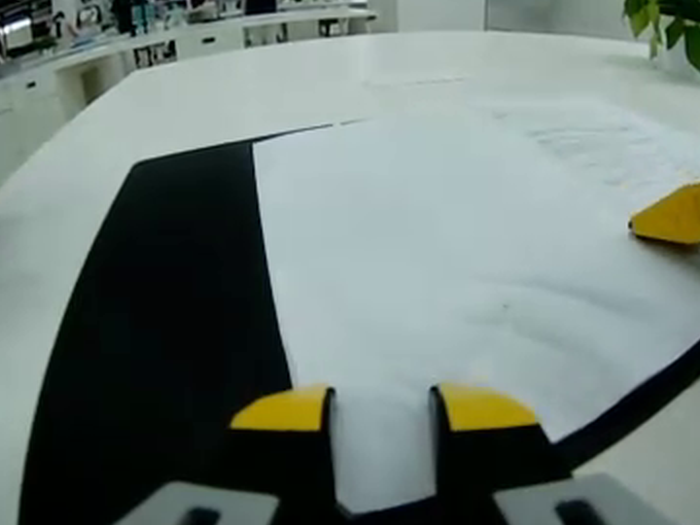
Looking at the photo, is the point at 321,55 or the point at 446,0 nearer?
the point at 321,55

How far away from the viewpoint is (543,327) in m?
0.137

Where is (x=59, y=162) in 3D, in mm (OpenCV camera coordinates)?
(-315, -93, 349)

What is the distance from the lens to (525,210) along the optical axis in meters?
0.197

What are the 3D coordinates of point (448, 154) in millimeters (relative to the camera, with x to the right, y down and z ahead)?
(66, -72, 262)

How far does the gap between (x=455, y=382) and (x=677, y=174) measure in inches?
9.10

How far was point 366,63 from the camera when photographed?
23.45 inches

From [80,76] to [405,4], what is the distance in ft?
7.354

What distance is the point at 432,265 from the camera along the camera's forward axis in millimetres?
175

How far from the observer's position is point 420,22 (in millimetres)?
2431

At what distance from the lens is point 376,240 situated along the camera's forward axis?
19.5cm

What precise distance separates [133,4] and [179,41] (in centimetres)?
348.0

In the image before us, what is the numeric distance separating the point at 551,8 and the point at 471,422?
3.435 m

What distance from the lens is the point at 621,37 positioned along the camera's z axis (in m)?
1.966

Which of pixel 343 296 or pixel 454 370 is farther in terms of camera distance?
pixel 343 296

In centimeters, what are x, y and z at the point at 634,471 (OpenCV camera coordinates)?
(8.3, 6.8, 9.1)

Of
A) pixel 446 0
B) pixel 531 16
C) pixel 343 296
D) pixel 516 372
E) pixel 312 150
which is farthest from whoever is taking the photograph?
pixel 531 16

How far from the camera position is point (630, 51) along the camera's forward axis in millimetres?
852

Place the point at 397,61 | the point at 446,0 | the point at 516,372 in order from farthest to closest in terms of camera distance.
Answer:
the point at 446,0 > the point at 397,61 > the point at 516,372

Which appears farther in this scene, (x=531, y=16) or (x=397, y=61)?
(x=531, y=16)

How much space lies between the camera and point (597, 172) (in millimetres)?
222

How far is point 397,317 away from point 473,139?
0.182m

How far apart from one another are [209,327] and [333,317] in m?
0.051
